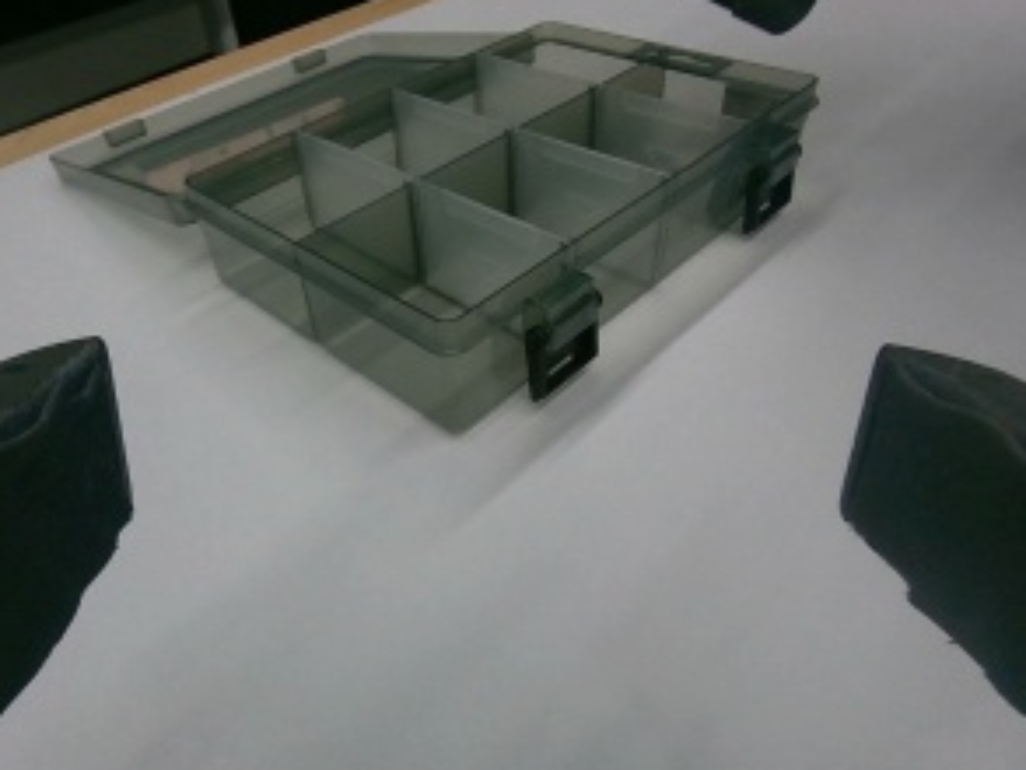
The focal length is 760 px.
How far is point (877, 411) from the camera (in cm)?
8.1
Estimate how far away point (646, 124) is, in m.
0.278
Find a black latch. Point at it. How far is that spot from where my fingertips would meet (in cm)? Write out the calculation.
Where the fingertips would meet: at (464, 370), depth ~ 10.8 cm
Black latch: at (562, 313), depth ~ 20.6 cm
Ahead = object depth - fingertip depth = 20.6 - 10.8 = 9.8 cm
Right of the fingertips ~ 3.1 cm
Down from the fingertips ~ -2.0 cm
Straight-line distance = sqrt(ahead**2 + right**2 + down**2) = sqrt(9.8**2 + 3.1**2 + (-2.0)**2) = 10.5 cm
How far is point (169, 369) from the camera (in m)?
0.248
